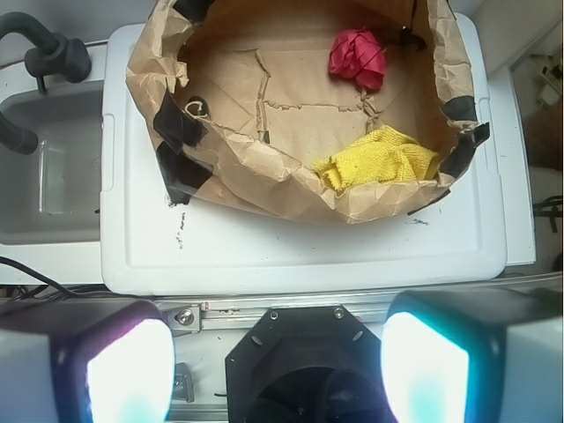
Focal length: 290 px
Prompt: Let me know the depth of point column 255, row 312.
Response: 11.2 inches

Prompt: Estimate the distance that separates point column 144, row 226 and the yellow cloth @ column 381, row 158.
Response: 9.2 inches

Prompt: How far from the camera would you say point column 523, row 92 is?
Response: 11.9 inches

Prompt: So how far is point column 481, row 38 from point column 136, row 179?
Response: 16.1 inches

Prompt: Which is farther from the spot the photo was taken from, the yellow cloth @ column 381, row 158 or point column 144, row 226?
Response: point column 144, row 226

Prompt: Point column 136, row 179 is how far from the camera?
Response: 11.6 inches

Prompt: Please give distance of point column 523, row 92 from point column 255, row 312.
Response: 15.4 inches

